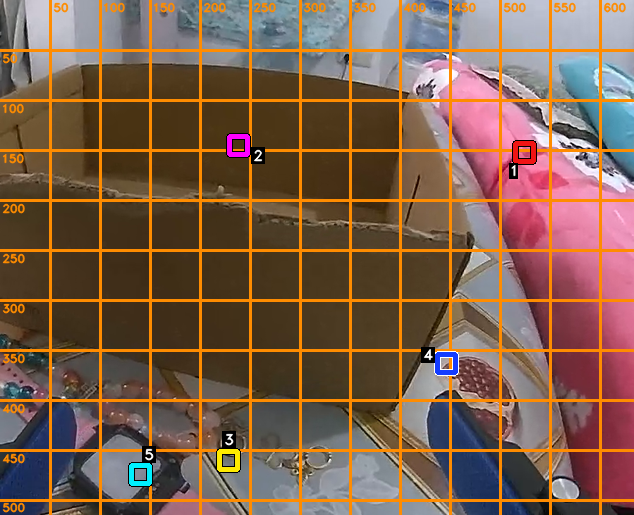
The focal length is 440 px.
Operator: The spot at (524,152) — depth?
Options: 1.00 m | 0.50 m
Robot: 0.50 m
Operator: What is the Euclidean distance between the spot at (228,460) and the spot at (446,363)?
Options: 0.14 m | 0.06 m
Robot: 0.14 m
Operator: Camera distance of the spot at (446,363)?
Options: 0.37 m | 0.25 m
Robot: 0.25 m
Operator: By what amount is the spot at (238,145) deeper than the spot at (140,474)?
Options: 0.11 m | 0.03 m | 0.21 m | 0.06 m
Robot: 0.21 m
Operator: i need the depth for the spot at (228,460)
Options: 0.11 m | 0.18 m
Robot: 0.18 m
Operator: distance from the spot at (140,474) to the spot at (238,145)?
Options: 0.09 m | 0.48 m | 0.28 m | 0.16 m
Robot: 0.28 m
